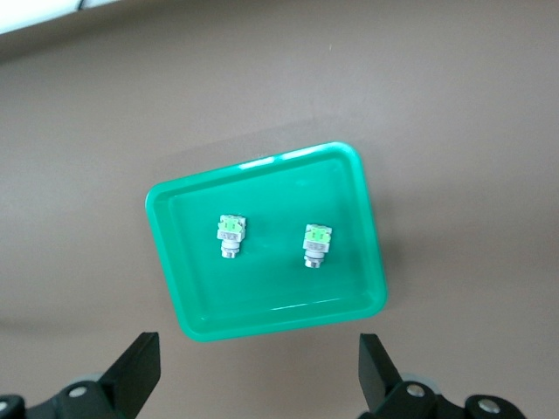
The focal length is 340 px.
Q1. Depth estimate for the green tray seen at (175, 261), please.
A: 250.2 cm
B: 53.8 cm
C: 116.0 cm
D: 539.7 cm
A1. B

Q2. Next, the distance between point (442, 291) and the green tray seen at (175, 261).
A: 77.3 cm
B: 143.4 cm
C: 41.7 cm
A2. C

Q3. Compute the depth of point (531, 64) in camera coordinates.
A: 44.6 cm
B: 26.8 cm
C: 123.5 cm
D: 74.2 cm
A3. A

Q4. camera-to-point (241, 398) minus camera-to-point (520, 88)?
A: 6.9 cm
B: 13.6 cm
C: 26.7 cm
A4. B

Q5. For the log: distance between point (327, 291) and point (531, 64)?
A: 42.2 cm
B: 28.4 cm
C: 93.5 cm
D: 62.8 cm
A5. A

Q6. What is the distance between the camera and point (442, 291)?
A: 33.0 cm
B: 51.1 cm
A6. B

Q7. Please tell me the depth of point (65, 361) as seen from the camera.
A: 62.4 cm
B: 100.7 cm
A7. A

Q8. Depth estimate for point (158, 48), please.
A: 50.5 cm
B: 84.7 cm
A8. A

